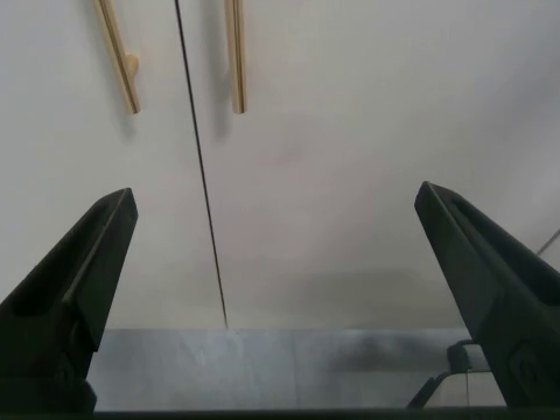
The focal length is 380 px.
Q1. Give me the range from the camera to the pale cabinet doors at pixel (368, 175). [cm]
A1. About 39 cm from the camera.

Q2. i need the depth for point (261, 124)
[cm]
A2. About 33 cm from the camera.

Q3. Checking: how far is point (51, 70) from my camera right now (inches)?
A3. I'd estimate 11 in.

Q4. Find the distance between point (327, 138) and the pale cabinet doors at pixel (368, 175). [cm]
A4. I get 7 cm.

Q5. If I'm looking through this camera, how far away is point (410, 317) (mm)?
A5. It's roughly 672 mm from the lens.

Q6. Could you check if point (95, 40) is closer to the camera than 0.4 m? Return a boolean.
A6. true

